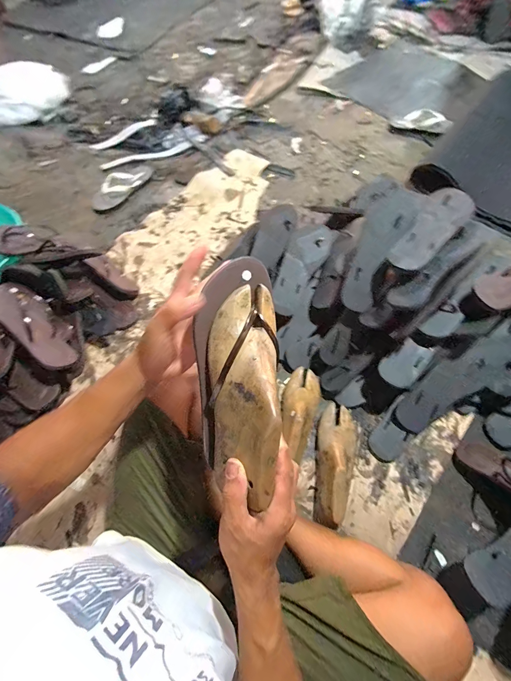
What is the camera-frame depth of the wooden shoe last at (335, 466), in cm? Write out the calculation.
Edge pixels: (339, 406), (330, 529)
Actual size across the line of sight ≈ 25.6 cm
Size in pixels = √((339 − 330)² + (529 − 406)²) = 123 px
Focal length ≈ 300 px
Depth = focal length × actual size ÷ size in pixels = 300 × 25.6 ÷ 123 = 62.4 cm
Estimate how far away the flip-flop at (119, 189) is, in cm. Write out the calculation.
Edge pixels: (93, 210), (145, 164)
Actual size across the line of sight ≈ 24.1 cm
Size in pixels = √((145 − 93)² + (210 − 164)²) = 69 px
Depth = focal length × actual size ÷ size in pixels = 300 × 24.1 ÷ 69 = 104.8 cm
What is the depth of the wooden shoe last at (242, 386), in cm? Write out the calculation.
Edge pixels: (242, 286), (253, 515)
Actual size across the line of sight ≈ 24.8 cm
Size in pixels = √((253 − 242)² + (515 − 286)²) = 229 px
Depth = focal length × actual size ÷ size in pixels = 300 × 24.8 ÷ 229 = 32.5 cm
